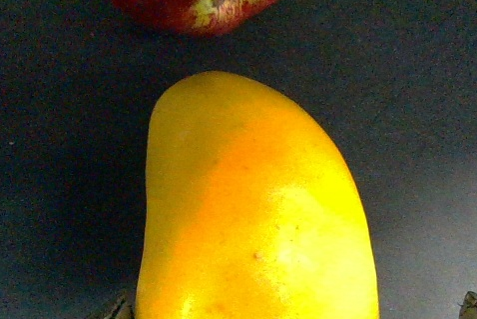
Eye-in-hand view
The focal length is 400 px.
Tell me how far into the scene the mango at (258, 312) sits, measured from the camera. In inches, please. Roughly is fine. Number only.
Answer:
3
